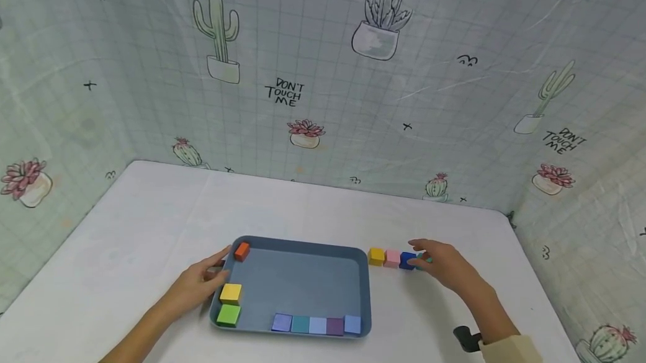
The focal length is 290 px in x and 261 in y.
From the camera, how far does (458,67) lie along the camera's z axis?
1.772ft

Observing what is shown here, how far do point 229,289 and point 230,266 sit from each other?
0.060m

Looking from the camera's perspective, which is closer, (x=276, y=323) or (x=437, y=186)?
(x=276, y=323)

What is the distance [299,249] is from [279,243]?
0.149 feet

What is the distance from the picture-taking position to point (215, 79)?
56.7 cm

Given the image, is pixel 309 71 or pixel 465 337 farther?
pixel 309 71

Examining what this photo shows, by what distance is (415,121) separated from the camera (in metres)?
0.620

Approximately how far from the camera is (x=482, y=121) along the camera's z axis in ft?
2.000

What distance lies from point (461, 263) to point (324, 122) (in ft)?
1.301

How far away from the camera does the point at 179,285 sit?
458mm

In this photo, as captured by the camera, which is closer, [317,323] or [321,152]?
[317,323]

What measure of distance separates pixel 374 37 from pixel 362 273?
491 mm

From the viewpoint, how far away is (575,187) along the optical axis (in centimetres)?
63.9

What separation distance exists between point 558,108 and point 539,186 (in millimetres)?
222

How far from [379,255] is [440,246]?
167mm

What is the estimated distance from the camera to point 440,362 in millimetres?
491

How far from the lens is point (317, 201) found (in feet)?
2.422

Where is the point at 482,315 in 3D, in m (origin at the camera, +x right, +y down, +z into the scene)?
(0.225, 0.209, 0.399)

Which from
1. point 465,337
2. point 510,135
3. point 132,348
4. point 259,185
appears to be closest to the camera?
point 132,348

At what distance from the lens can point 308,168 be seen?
2.411 ft

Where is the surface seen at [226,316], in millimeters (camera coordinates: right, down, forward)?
(-157, 243, 479)

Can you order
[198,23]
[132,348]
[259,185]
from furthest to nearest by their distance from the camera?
[259,185] > [198,23] > [132,348]

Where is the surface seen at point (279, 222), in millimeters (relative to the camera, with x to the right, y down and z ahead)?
(-97, 102, 656)
